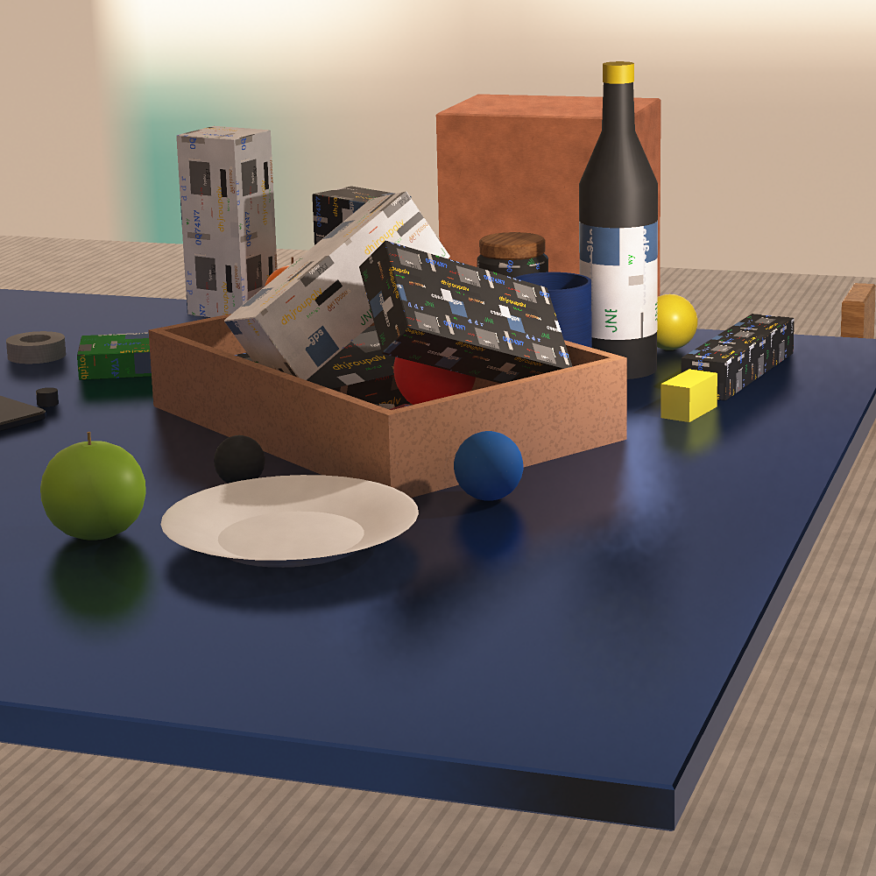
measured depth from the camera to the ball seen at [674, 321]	7 feet
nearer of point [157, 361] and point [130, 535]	Point [130, 535]
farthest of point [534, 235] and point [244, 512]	Point [534, 235]
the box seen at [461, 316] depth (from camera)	6 feet
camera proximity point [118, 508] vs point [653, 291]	Point [118, 508]
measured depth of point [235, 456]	6 feet
